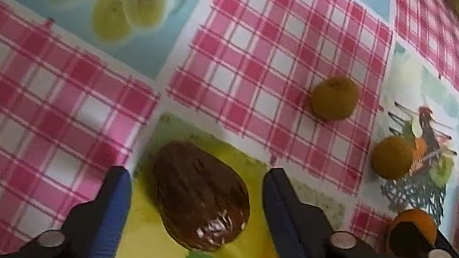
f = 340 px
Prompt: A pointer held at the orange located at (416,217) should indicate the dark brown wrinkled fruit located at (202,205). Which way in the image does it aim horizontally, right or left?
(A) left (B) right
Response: A

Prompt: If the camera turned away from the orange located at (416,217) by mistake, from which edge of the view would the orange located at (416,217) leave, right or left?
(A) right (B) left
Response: A

